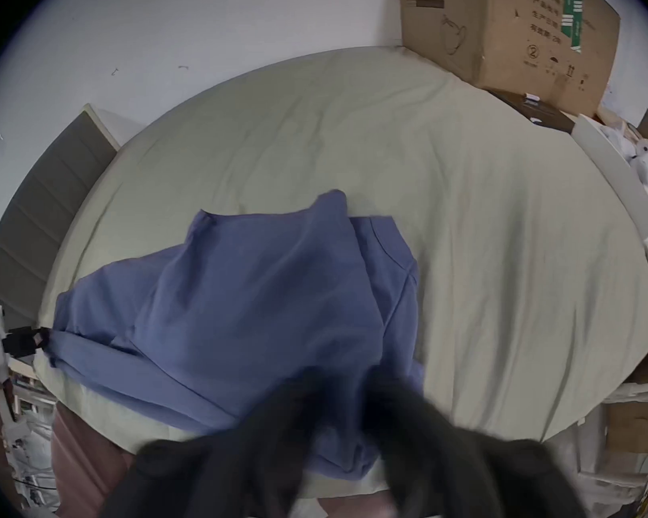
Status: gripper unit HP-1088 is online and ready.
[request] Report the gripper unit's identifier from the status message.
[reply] The gripper unit's identifier is HP-1088.
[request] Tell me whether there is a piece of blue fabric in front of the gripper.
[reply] Yes, a piece of blue fabric lies in front of the gripper.
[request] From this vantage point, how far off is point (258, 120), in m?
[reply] ~0.361m
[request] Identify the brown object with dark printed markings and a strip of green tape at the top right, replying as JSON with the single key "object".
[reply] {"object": "cardboard box"}
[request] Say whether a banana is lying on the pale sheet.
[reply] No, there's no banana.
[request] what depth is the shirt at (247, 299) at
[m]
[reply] ~0.200m
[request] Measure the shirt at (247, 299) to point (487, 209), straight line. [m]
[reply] ~0.246m
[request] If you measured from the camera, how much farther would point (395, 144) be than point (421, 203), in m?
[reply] ~0.052m
